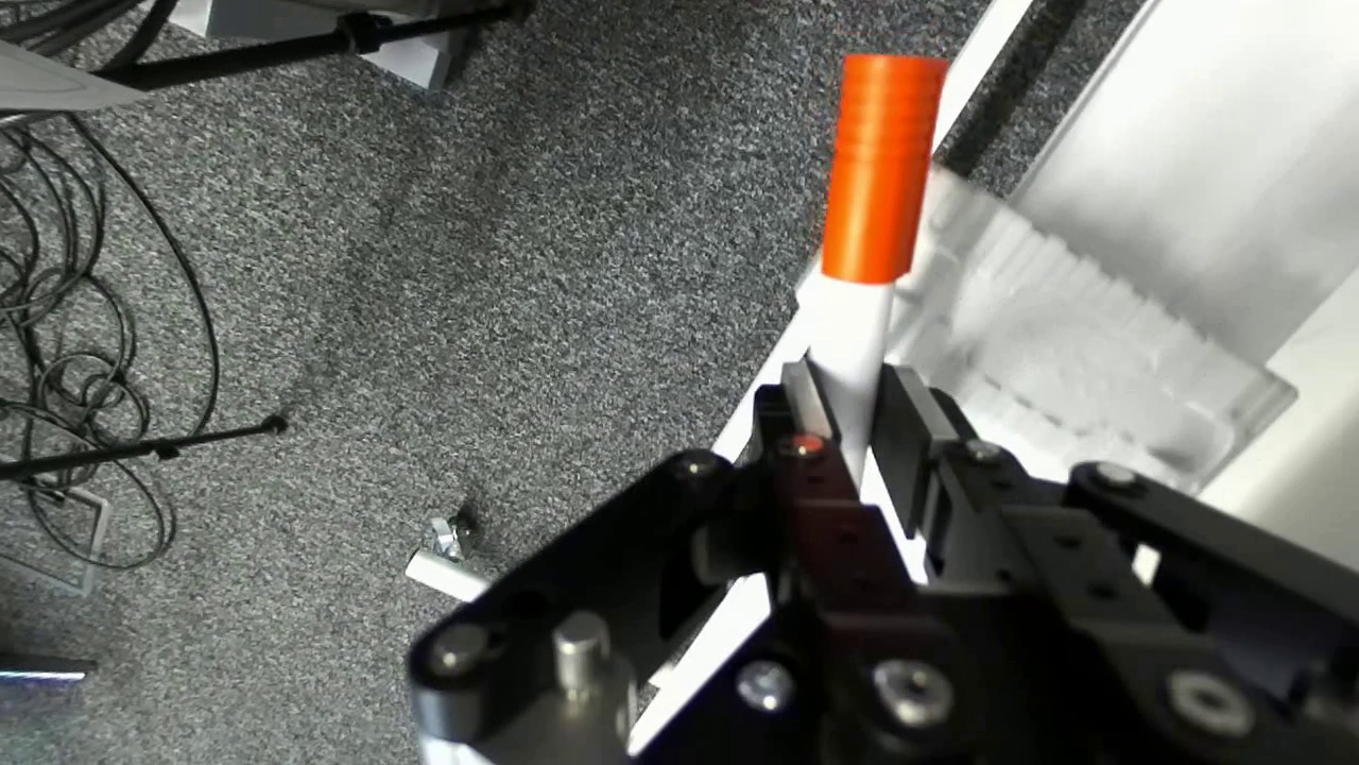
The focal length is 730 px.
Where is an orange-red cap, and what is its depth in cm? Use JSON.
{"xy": [894, 83], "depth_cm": 14.3}
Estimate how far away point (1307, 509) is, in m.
0.49
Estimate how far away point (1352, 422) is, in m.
0.50
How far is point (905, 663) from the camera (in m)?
0.07
